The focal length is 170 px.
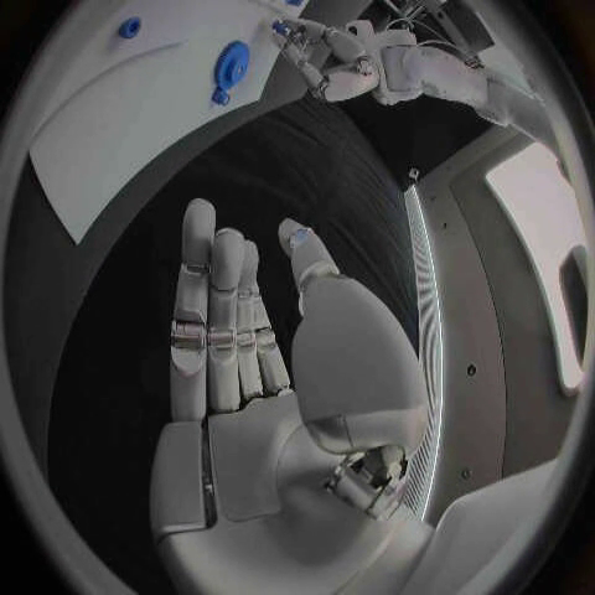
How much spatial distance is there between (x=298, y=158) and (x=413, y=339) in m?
1.48

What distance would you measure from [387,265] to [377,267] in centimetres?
18.4

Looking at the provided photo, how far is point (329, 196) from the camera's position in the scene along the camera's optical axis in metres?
0.99

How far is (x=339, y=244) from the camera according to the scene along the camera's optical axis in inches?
36.72

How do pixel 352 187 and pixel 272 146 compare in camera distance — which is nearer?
pixel 272 146

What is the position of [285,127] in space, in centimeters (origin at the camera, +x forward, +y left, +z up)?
(93.2, 4.7, 94.6)

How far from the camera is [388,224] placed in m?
1.44

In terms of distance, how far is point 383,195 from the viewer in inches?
61.79

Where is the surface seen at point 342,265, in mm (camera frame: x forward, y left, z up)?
(903, -283, 137)

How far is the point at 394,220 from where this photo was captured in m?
1.59

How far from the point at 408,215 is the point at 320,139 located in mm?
1731

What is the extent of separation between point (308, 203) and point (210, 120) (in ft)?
2.41

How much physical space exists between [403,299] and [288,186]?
1206 millimetres

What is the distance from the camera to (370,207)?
1.29m

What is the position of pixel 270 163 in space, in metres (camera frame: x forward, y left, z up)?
(0.780, 0.116, 0.573)

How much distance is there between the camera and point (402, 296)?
1268 mm

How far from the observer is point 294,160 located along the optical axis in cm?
88.9

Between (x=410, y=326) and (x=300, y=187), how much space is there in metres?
1.29

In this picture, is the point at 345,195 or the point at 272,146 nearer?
the point at 272,146

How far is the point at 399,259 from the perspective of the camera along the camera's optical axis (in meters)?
1.41
